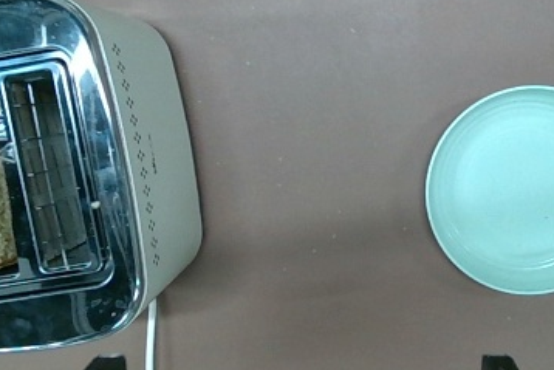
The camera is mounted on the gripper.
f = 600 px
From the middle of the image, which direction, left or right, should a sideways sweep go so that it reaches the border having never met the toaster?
right
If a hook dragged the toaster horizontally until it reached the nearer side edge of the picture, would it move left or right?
left
